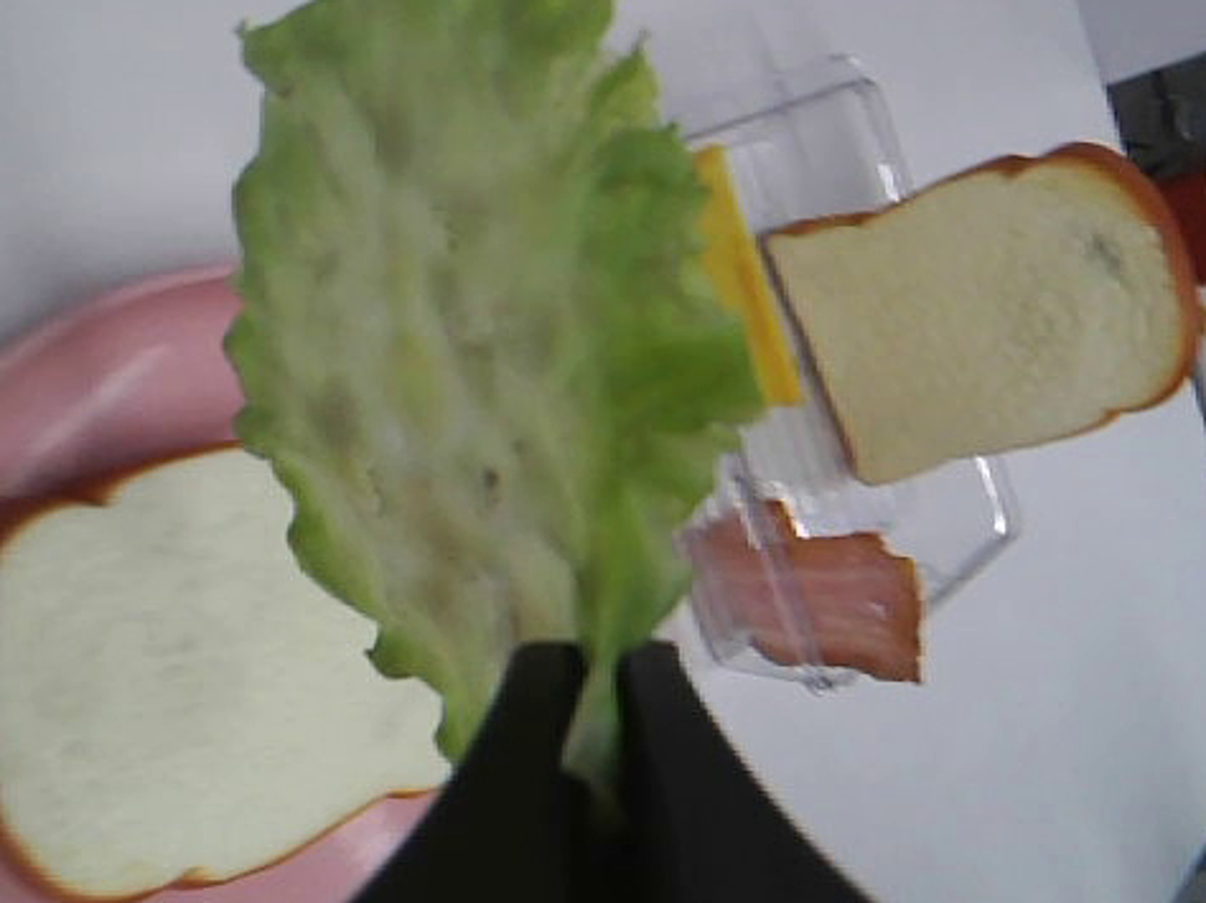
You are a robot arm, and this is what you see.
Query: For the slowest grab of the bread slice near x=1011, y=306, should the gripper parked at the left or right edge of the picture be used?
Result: left
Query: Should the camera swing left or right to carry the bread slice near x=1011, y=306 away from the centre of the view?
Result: left
